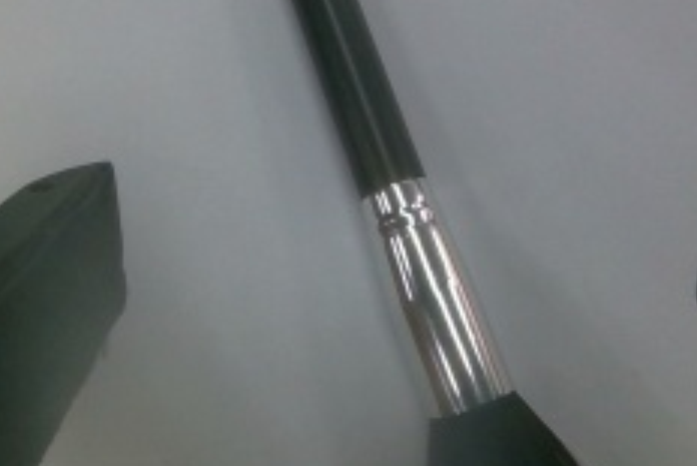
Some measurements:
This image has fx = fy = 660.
Side to side, the width of the silver ferrule is about 0.015 m.
Measured end to end, the silver ferrule is approximately 0.050 m.
The range from the camera to the smooth round black handle is 0.152 m.
The silver ferrule is at a depth of 0.138 m.
